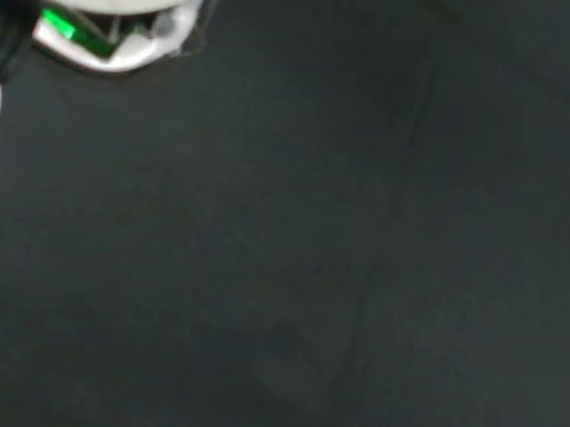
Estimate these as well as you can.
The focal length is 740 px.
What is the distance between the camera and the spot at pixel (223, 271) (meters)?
The camera is 0.42 meters from the spot at pixel (223, 271).
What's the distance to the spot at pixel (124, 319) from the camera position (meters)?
That's 0.39 meters.
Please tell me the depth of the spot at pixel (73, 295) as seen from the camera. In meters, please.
It's about 0.38 meters away.
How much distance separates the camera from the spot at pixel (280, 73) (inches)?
Looks like 20 inches.
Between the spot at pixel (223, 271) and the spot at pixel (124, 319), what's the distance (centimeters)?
I get 7 centimeters.
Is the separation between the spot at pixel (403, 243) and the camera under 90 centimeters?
Yep
